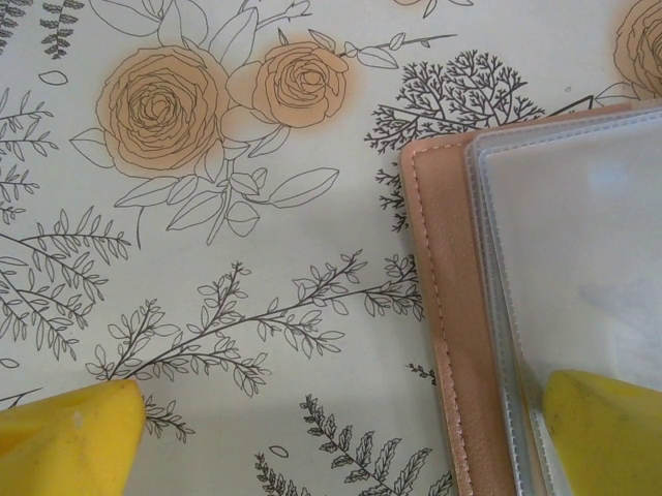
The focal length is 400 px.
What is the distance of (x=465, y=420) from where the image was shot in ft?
0.330

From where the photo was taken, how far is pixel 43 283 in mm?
114

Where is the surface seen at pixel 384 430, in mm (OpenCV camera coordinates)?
(13, 47, 103)

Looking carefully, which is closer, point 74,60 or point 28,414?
point 28,414

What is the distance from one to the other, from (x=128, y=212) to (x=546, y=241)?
0.112 metres

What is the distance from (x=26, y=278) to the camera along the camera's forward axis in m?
0.115

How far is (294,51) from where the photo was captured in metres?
0.116

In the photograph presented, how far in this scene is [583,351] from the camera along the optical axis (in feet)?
0.313

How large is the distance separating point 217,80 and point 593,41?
0.348ft

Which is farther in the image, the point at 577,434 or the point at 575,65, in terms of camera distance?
the point at 575,65

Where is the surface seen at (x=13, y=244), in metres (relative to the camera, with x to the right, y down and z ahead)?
(-0.093, -0.001, 0.116)

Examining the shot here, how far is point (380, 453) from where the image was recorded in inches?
4.05

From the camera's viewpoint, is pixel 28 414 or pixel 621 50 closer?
pixel 28 414

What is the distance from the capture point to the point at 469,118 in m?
0.110

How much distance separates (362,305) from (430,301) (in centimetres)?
1.8

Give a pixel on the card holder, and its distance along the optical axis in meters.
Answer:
[445,310], 0.101 meters

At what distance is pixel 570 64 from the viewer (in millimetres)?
110

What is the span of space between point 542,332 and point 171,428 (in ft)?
0.323
